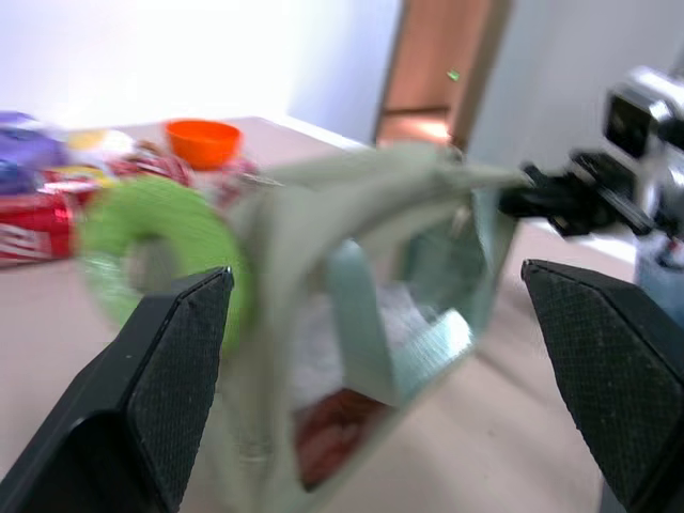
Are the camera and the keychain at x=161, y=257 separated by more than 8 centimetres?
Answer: Yes
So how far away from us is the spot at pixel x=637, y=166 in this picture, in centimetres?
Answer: 28.7 centimetres
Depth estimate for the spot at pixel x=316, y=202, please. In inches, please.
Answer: 6.8 inches
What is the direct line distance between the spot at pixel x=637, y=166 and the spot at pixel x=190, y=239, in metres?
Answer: 0.295 metres
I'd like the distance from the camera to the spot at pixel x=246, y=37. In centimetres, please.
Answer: 83.6 centimetres
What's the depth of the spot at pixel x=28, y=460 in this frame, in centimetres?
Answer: 5.2 centimetres
